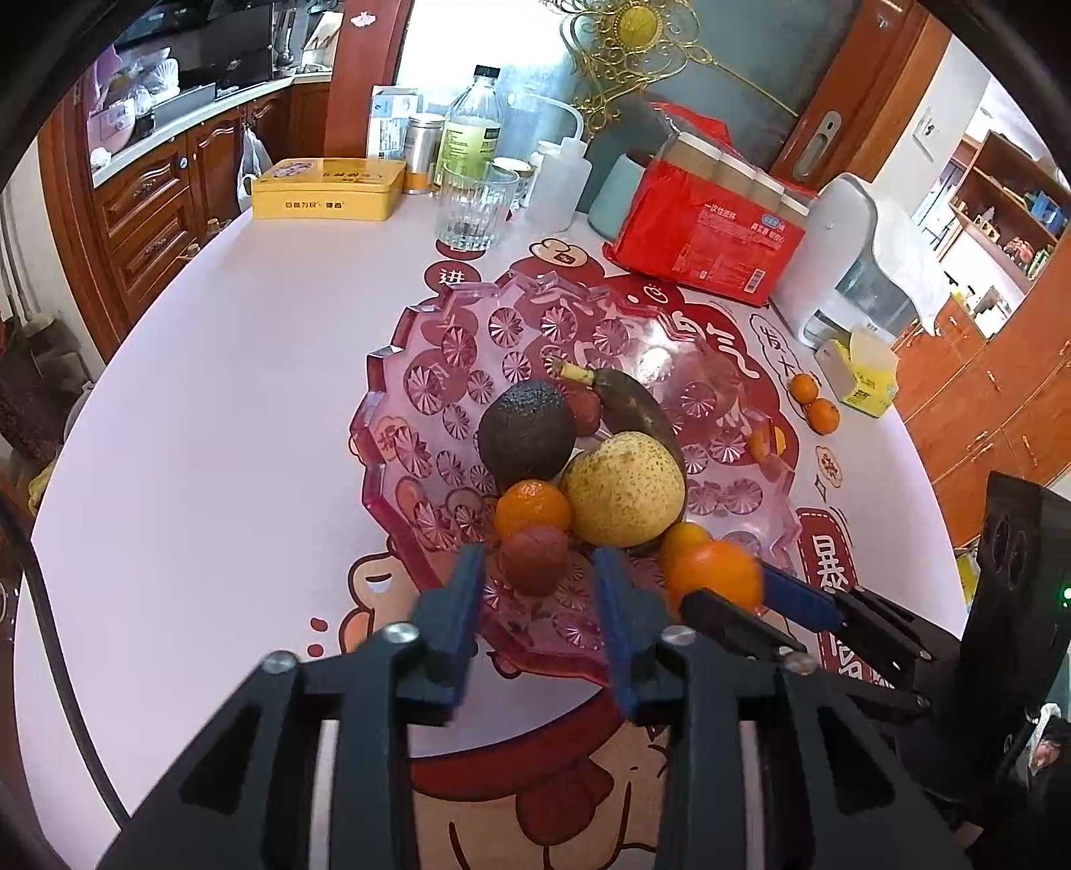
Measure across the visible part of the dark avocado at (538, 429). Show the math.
Actual size ≈ 6.0 cm
Opposite edges: (479, 455), (572, 415)
Size in pixels = √((572 − 479)² + (455 − 415)²) = 101 px
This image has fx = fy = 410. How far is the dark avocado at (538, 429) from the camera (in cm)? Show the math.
Distance from the camera = focal length × actual size / size in pixels = 410 × 6.0 / 101 = 24.4 cm
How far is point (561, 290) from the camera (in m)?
0.290
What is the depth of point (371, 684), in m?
0.060
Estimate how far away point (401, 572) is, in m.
0.214
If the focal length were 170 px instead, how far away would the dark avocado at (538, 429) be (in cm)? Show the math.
Distance from the camera = focal length × actual size / size in pixels = 170 × 6.0 / 101 = 10.1 cm
